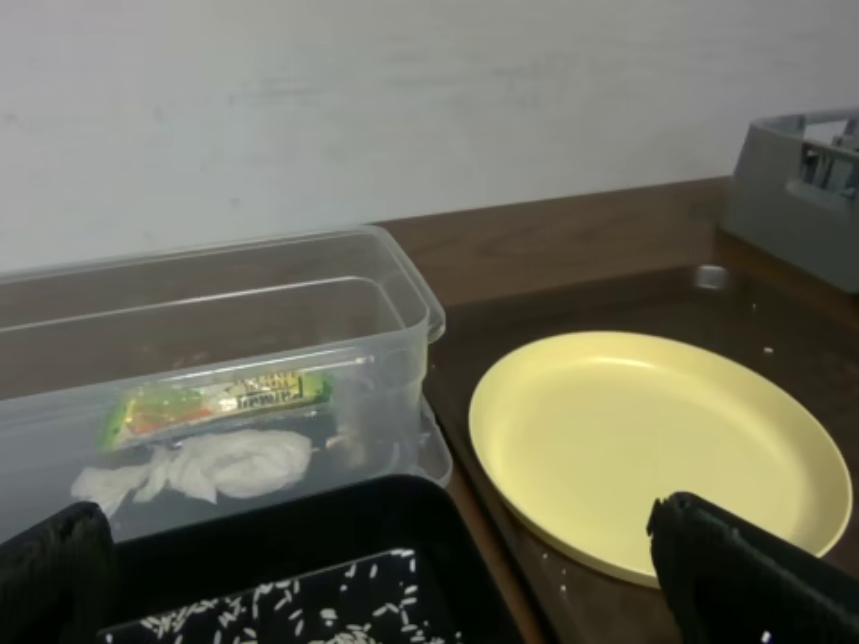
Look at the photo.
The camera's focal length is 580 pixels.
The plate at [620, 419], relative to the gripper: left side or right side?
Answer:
right
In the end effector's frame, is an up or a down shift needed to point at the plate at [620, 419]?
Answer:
down
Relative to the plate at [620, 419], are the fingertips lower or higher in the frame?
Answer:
lower
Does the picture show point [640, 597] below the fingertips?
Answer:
yes
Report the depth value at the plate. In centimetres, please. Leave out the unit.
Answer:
34.3
